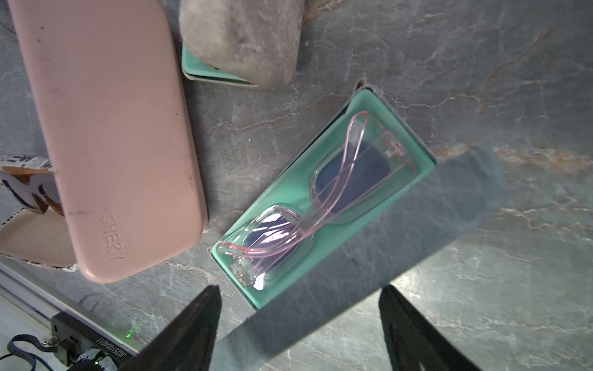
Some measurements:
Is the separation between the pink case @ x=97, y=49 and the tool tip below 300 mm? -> yes
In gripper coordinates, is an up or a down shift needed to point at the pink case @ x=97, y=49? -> up
